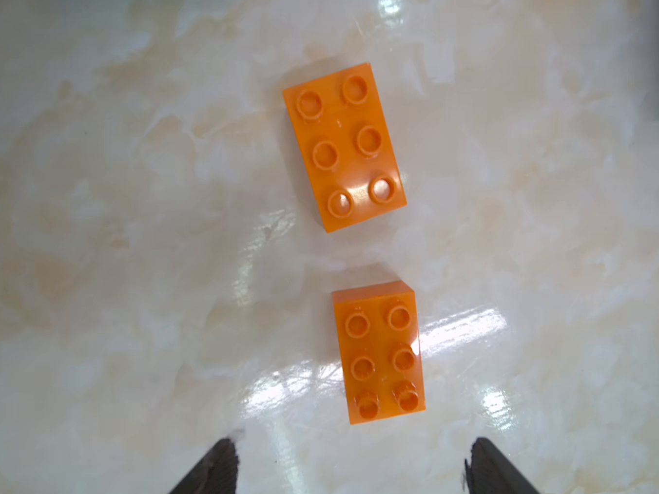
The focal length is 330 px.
[request] check: width of the orange brick seen at [334, 106] < 6cm?
[reply] yes
[request] I want to know how far the orange brick seen at [334, 106] is from the camera. Measure in centimetres. Number only.
[reply] 11.3
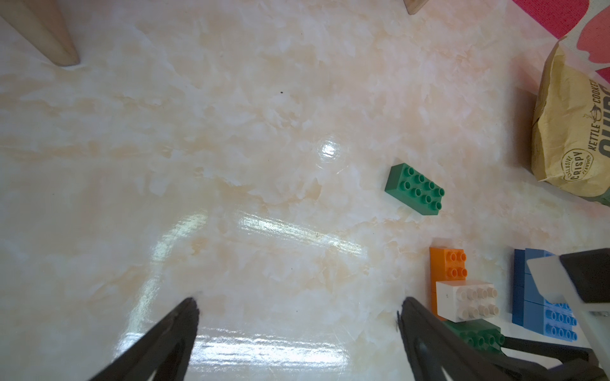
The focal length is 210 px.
[request] check: width of the green brick seen at [410, 185] < 2cm?
[reply] no
[request] I want to know how far the green brick seen at [410, 185] is from the camera. Measure in centimetres. Number only.
[reply] 23.2
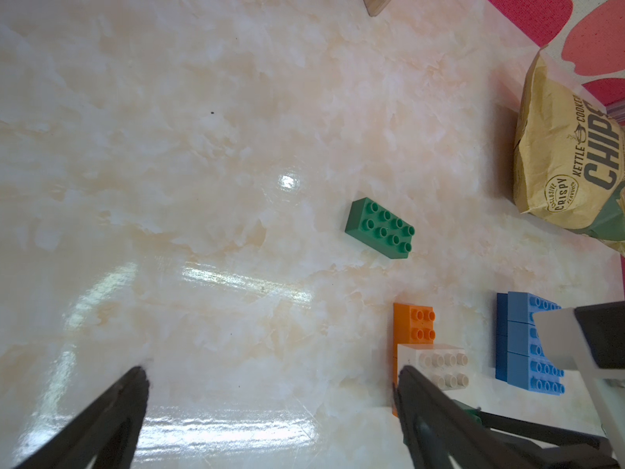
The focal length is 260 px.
[request] I want to know how far the green brick seen at [377, 227] is from the camera. Measure in centimetres. Number only.
[reply] 24.3
